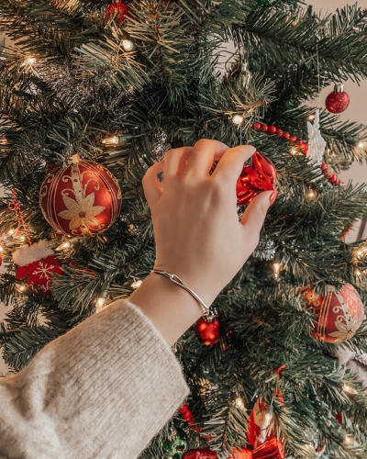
Estimate the camera's range to the white ornament @ <316, 139>. In inches, please. Leave out the unit.
Answer: 19.9
how wide the red glittered ornament @ <81, 198> is? In inches, please. Leave out the unit.
Answer: 3.4
Measure how far the red glittered ornament @ <81, 198> and the white ornament @ <316, 139> are from each other. In inches, please. Leave out the unit.
Answer: 11.1
